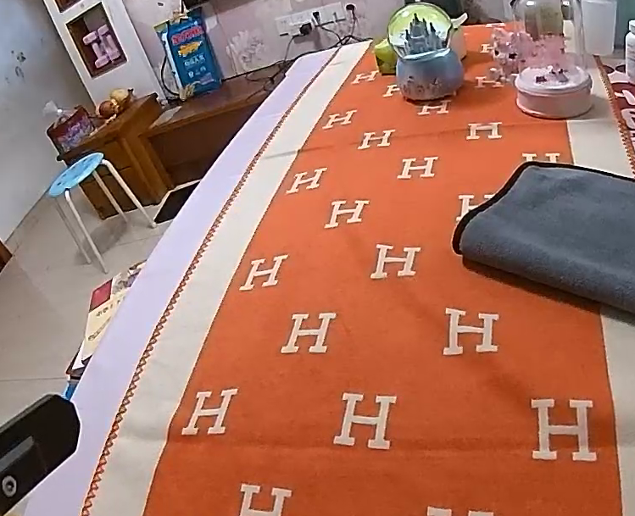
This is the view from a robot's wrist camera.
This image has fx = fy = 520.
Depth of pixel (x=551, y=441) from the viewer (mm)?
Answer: 314 millimetres
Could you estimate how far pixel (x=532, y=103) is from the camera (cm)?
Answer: 64.7 centimetres
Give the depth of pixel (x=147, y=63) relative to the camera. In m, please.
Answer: 2.707 metres
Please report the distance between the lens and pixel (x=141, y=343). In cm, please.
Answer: 57.0 centimetres
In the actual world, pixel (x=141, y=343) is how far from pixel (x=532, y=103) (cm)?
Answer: 58.0 centimetres
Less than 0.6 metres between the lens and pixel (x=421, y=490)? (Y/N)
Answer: Y
